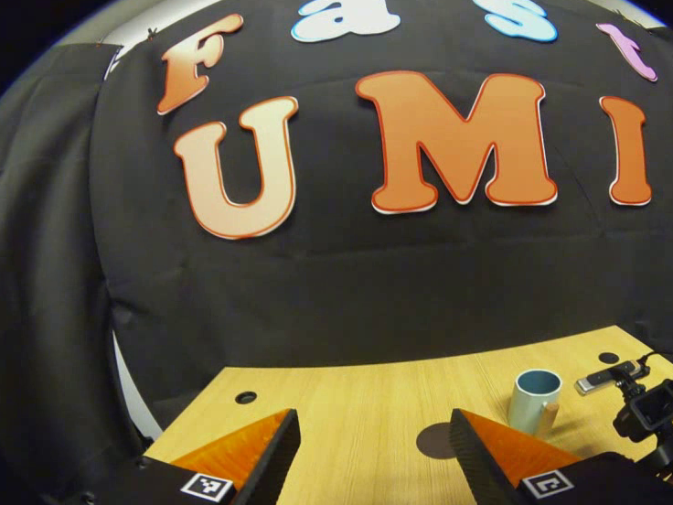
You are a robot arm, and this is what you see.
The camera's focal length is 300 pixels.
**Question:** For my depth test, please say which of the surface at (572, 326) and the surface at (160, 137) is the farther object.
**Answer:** The surface at (160, 137), I'd say.

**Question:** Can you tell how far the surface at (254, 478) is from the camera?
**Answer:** The surface at (254, 478) sits about 6.4 cm away.

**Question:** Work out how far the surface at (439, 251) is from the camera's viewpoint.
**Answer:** 51.8 cm from the camera.

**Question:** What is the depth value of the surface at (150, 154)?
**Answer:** 59.2 cm, roughly.

